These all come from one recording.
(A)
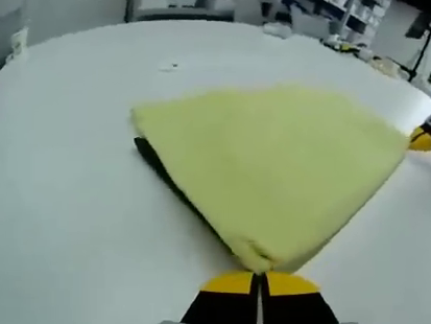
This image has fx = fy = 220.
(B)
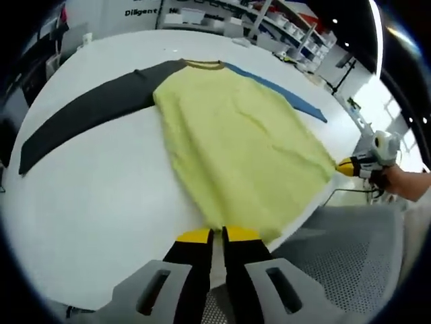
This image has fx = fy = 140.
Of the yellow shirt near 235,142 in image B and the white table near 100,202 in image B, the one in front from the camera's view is the white table.
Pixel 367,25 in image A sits 309.4 cm from the camera.
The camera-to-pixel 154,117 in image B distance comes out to 19.0 cm.
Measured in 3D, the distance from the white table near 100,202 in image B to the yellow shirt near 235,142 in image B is 19.3 cm.
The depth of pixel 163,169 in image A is 18.4 cm.
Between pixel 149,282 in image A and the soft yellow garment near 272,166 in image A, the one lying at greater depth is the soft yellow garment near 272,166 in image A.
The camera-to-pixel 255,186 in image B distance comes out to 17.7 cm.
